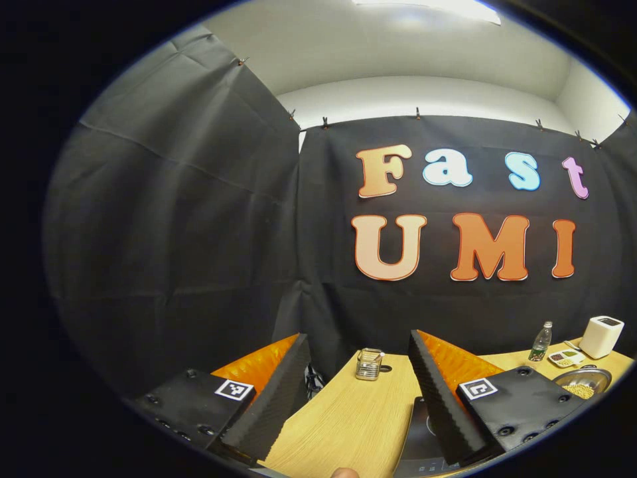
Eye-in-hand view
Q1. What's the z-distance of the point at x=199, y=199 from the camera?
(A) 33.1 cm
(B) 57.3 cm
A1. (B)

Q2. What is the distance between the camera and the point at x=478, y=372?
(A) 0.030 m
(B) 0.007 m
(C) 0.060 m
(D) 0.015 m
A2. (C)

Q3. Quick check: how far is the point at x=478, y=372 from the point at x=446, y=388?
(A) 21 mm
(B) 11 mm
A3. (A)

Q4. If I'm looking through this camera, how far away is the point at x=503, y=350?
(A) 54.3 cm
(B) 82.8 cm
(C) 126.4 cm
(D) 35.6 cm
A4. (A)

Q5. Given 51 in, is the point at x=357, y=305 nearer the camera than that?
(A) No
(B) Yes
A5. (B)

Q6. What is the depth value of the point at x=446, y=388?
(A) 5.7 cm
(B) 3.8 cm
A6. (A)

